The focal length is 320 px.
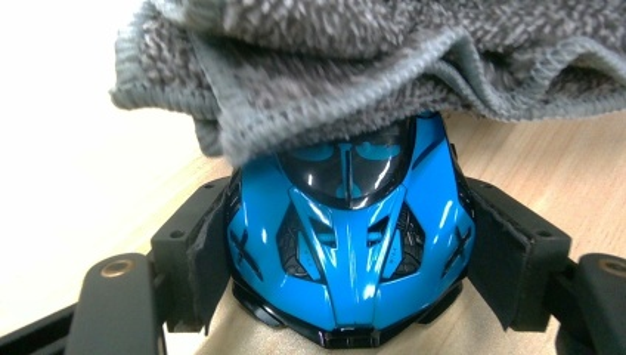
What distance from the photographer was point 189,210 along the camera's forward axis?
73mm

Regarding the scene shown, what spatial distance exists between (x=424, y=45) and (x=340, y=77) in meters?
0.02

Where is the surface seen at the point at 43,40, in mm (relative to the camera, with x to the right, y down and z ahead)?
(-132, -67, 155)

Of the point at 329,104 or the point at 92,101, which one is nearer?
the point at 329,104

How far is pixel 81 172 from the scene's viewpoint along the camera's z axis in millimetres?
119

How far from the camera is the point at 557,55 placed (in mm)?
76

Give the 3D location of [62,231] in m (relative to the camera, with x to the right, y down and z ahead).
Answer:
(-0.085, 0.018, 0.108)

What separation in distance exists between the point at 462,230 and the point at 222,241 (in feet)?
0.19

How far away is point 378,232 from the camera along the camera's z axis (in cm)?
7.7

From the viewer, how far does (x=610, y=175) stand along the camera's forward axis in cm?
12.0

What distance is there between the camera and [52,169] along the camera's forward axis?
0.12 metres

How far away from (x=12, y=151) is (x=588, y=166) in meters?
0.22

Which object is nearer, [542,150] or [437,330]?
[437,330]

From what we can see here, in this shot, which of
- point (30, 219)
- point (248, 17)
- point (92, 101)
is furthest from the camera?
point (92, 101)

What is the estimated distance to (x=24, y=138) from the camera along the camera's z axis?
0.13 meters

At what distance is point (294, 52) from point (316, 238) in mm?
42

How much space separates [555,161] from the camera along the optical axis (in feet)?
0.40

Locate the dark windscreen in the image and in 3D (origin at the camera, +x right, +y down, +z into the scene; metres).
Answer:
[368, 181], at (0.014, 0.001, 0.082)
